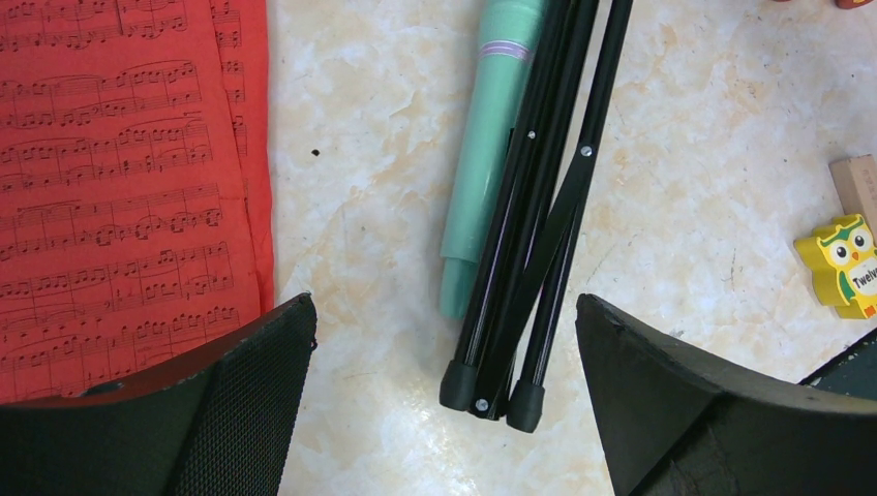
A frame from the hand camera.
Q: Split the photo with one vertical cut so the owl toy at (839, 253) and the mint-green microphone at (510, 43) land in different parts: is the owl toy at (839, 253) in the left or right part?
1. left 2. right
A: 2
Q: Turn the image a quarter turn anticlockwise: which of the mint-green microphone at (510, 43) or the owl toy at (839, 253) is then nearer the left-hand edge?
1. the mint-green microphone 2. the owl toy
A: 1
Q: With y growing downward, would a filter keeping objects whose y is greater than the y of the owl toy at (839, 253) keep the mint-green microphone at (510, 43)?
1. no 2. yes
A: 1
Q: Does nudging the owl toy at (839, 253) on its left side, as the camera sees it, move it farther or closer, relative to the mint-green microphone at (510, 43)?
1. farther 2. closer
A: 1
